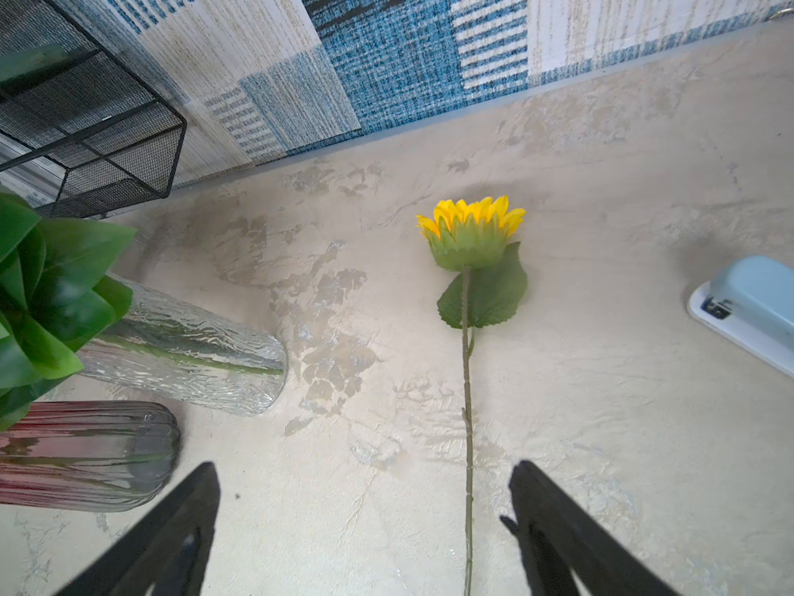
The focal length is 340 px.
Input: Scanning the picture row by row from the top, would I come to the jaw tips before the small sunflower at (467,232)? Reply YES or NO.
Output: NO.
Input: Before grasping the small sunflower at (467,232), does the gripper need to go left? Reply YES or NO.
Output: NO.
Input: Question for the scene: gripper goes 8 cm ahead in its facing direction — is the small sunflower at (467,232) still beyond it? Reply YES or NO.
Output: YES.
